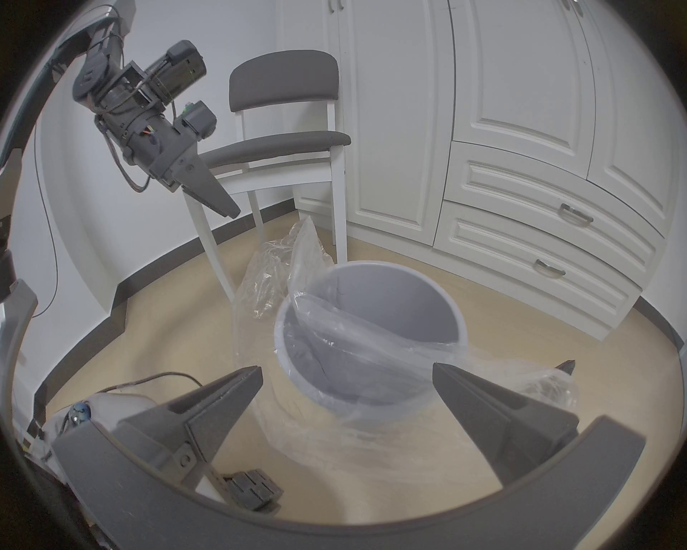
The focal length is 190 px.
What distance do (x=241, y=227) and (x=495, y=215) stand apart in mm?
1241

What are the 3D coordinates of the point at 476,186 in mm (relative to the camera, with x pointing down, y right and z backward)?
(-260, 386, -437)

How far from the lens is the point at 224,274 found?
453 mm

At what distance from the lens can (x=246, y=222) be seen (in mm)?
1053

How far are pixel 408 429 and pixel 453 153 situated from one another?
2.261ft

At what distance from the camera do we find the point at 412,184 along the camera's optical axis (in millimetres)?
570

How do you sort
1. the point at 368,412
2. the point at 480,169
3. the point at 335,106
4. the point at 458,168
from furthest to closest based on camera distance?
the point at 335,106
the point at 458,168
the point at 480,169
the point at 368,412

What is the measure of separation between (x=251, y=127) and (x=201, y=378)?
1087 mm

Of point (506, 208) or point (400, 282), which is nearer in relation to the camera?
point (400, 282)

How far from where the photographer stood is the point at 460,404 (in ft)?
0.203

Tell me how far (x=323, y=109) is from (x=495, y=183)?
68.7 cm

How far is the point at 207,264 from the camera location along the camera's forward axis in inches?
30.95

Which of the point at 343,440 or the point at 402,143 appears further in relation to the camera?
the point at 402,143

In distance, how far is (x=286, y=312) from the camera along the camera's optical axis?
0.719ft

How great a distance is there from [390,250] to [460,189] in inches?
14.72

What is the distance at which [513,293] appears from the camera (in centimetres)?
50.6

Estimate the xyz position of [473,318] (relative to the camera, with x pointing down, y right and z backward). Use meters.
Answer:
(0.126, 0.387, -0.476)

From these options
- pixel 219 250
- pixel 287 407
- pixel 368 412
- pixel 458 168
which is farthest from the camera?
pixel 219 250

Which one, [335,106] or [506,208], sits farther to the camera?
[335,106]

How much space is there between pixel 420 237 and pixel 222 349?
0.744 m

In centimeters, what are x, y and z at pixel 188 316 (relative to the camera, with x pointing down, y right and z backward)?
(14.3, -54.6, -52.6)

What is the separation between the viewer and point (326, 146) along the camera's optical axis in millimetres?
289

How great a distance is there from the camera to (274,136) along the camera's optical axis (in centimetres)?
27.6
